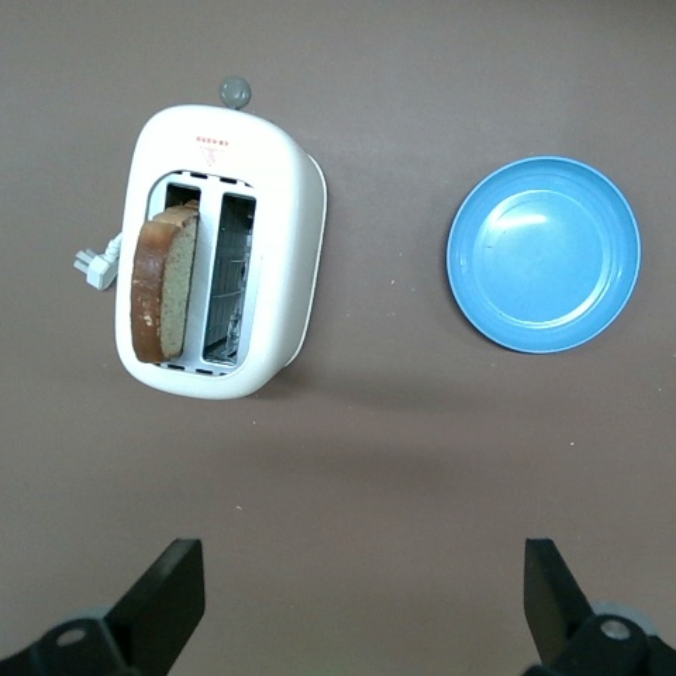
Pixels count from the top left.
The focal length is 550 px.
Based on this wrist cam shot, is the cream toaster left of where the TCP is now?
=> yes
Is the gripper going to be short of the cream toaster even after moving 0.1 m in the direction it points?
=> yes
